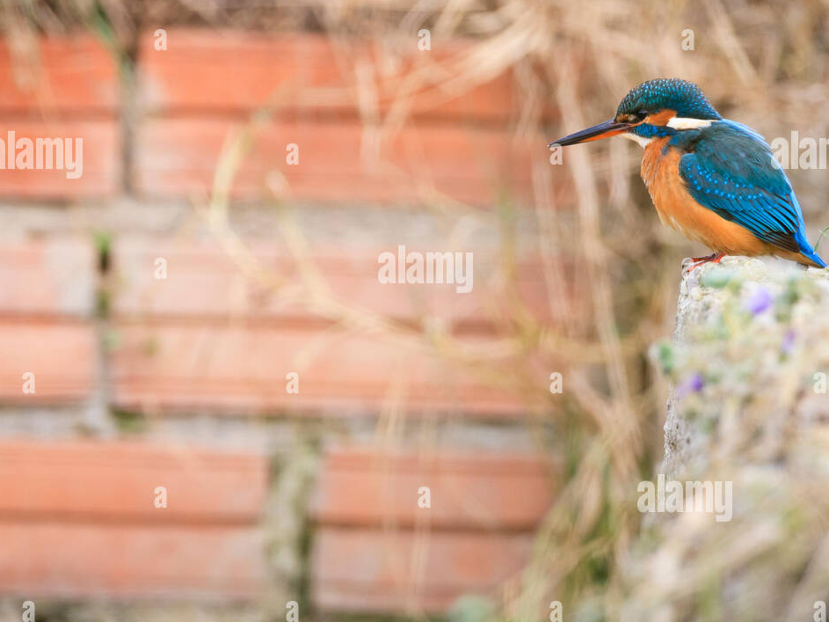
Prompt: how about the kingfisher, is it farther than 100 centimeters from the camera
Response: no

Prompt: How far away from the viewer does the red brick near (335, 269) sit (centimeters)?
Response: Maybe 93.6 centimeters.

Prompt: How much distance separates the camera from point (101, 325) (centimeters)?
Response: That's 93.7 centimeters.

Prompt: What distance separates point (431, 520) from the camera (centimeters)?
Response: It's roughly 93.7 centimeters from the lens.

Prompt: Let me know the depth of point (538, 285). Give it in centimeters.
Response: Depth: 95.3 centimeters.

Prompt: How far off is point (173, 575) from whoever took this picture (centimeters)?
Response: Somewhere near 93.6 centimeters.

